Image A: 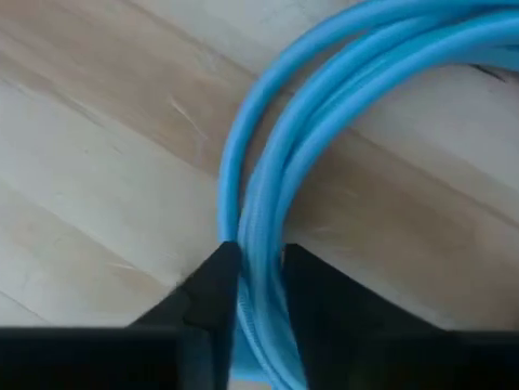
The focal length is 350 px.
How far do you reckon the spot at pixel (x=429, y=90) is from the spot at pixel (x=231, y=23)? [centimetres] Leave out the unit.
6.2

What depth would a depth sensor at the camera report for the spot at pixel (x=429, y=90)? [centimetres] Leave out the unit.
10.6

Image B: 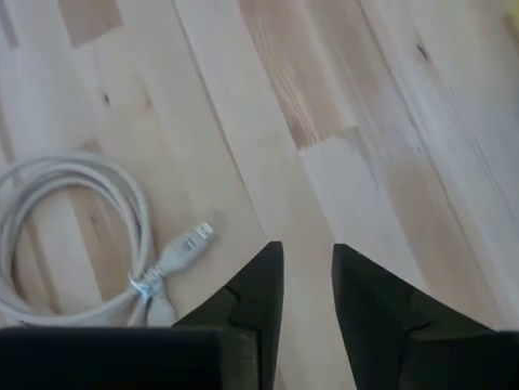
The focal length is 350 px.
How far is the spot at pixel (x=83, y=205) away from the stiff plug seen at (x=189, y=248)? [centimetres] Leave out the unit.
9.5

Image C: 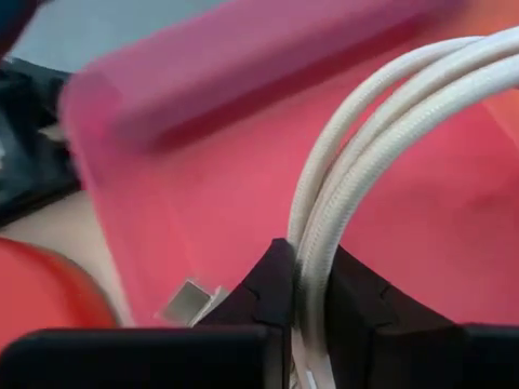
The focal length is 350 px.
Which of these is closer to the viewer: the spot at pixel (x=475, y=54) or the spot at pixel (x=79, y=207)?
spot at pixel (x=475, y=54)

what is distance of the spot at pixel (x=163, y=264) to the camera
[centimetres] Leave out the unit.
16.7

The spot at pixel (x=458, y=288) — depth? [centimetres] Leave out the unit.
15.0

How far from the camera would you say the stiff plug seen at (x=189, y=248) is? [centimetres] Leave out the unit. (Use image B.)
25.0

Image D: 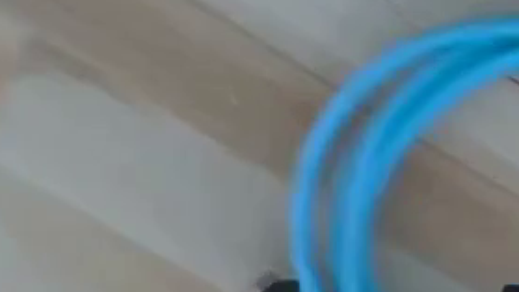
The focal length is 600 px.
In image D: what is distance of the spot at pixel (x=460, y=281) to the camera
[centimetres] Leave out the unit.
19.8

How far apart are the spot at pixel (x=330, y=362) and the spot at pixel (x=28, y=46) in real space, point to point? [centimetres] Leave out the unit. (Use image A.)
13.3

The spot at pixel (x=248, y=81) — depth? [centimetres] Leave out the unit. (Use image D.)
20.1

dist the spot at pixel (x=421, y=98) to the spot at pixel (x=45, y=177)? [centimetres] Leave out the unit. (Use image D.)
12.6

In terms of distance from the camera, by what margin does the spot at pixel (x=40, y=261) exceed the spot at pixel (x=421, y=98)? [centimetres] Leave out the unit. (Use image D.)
3.6

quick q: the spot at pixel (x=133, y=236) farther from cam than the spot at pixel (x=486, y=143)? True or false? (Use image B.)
True.

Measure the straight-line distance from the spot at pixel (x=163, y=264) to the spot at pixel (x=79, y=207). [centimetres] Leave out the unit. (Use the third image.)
5.3

